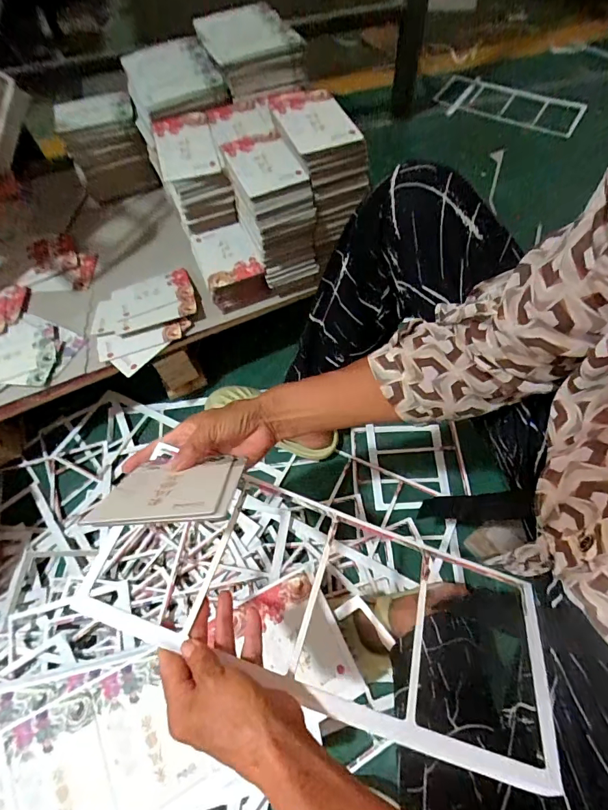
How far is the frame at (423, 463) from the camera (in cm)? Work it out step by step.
Edge pixels: (407, 425), (407, 510)
Physical size ≈ 14.8 cm
Size in pixels = 510 − 425 = 85 px
Focal length ≈ 400 px
Distance from the camera = focal length × physical size ÷ size in pixels = 400 × 14.8 ÷ 85 = 69.6 cm
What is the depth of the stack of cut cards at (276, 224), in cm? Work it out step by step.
Edge pixels: (258, 136), (298, 290)
Physical size ≈ 25.6 cm
Size in pixels = √((298 − 258)² + (290 − 136)²) = 159 px
Distance from the camera = focal length × physical size ÷ size in pixels = 400 × 25.6 ÷ 159 = 64.4 cm
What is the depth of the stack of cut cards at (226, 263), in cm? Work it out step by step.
Edge pixels: (216, 229), (246, 306)
Physical size ≈ 14.2 cm
Size in pixels = √((246 − 216)² + (306 − 229)²) = 83 px
Distance from the camera = focal length × physical size ÷ size in pixels = 400 × 14.2 ÷ 83 = 68.4 cm
